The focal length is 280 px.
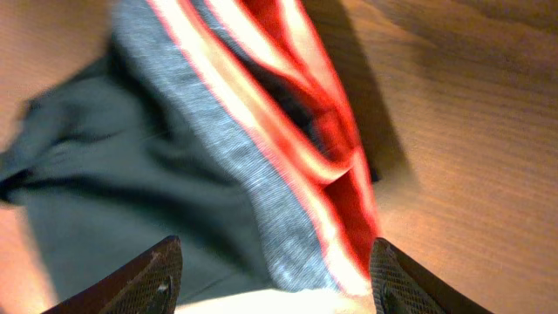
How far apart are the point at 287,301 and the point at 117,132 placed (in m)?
0.182

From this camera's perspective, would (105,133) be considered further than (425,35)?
Yes

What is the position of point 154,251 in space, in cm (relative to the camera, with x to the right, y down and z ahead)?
(-3.5, 2.7, 8.0)

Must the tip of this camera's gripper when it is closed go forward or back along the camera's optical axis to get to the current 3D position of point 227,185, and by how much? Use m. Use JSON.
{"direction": "forward", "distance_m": 0.101}

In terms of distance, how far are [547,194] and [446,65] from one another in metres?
0.088

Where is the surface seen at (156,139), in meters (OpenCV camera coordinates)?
(-0.087, -0.012, 0.206)

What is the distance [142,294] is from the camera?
69 millimetres

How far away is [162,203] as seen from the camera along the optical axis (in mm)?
215

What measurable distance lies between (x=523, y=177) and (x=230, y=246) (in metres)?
0.183

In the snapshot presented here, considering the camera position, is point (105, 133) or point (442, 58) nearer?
point (442, 58)

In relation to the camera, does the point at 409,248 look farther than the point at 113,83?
No

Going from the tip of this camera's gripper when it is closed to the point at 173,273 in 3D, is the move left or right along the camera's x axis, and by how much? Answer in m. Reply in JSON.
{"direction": "left", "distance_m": 0.032}

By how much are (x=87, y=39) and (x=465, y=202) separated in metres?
0.275

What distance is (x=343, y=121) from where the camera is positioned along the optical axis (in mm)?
152

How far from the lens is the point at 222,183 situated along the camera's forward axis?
19.6 cm

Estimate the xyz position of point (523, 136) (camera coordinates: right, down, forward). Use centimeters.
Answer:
(13.0, -1.0, 14.8)

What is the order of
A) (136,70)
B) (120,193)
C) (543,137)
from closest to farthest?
(543,137) → (136,70) → (120,193)

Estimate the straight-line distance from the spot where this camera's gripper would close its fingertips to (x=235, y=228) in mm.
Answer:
112

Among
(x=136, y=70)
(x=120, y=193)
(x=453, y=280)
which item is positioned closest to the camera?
(x=453, y=280)

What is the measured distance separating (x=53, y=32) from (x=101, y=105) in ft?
0.210

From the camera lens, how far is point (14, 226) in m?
0.277

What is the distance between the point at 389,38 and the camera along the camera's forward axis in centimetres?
15.4

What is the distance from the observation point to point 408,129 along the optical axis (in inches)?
6.37

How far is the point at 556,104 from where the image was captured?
0.462 feet

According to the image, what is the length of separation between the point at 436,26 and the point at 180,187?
0.188 meters

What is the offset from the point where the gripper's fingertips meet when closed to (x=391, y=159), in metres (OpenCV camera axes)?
(0.069, -0.033, 0.074)

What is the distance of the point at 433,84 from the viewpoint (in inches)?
6.03
